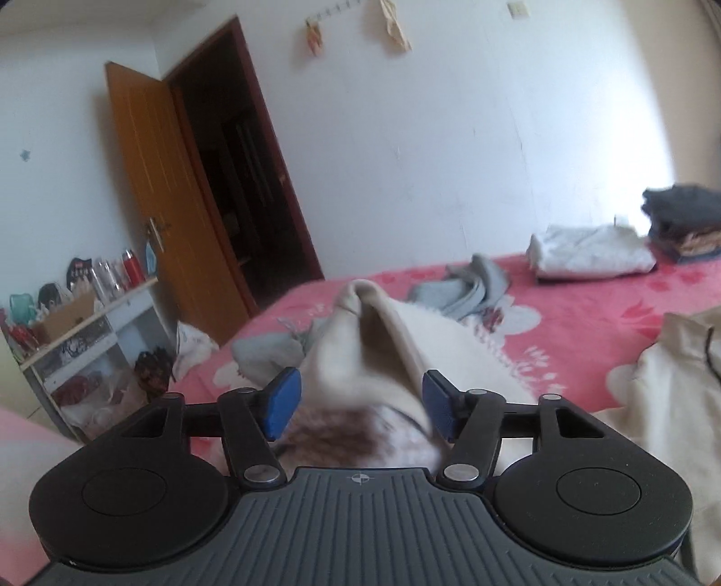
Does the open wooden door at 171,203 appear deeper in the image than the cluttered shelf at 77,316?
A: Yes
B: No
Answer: A
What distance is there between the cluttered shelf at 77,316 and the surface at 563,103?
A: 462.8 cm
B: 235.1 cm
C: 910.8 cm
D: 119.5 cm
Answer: B
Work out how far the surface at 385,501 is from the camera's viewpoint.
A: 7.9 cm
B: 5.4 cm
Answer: B
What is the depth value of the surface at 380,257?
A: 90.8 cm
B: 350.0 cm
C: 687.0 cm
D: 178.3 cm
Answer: D
